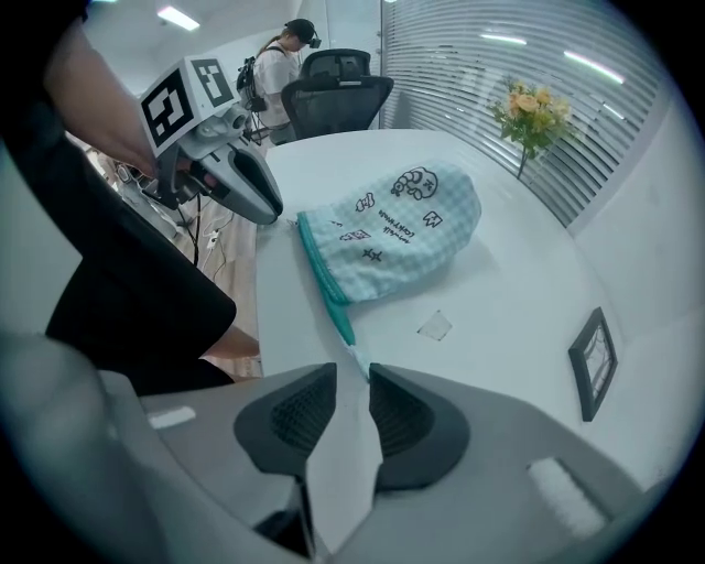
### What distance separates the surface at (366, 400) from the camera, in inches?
5 in

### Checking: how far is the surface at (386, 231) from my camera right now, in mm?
159 mm

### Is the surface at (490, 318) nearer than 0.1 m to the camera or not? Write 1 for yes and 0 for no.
0

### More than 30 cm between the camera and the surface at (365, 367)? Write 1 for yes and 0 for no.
0

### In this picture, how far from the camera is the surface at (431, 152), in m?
0.33 m

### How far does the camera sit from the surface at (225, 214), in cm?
150 cm

